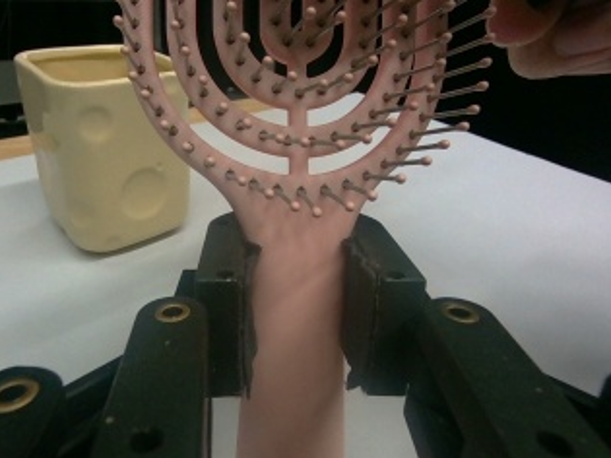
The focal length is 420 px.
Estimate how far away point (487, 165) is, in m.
0.440
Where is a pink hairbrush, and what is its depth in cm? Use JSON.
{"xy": [295, 208], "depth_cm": 8.7}
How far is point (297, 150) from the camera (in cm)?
8.6
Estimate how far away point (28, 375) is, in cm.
6.2
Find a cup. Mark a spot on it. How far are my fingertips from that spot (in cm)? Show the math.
Where the fingertips would meet: pixel (288, 261), depth ≈ 11.4 cm
Cup: pixel (113, 177), depth ≈ 23.7 cm
Ahead = object depth − fingertip depth = 23.7 − 11.4 = 12.3 cm
Right of the fingertips ≈ -8.8 cm
Down from the fingertips ≈ -3.9 cm
Straight-line distance = √(ahead² + right² + down²) = √(12.3² + (-8.8)² + (-3.9)²) = 15.6 cm
